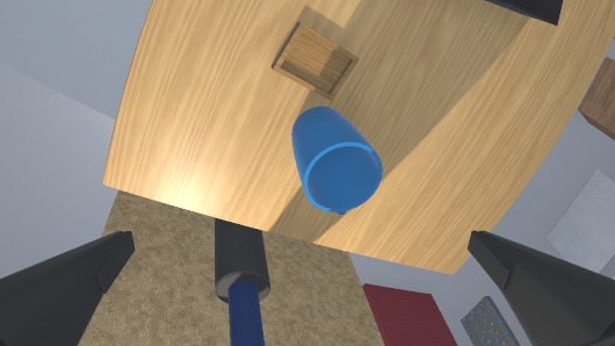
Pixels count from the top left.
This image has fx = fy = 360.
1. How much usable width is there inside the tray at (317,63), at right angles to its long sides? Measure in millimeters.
~47 mm
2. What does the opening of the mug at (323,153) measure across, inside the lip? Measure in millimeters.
~74 mm
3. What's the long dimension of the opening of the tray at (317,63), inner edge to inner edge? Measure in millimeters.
~67 mm
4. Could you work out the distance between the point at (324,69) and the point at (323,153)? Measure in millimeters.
~116 mm
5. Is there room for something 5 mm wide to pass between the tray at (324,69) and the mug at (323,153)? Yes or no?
yes
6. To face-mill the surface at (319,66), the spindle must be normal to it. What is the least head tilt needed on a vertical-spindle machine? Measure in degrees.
~0 degrees
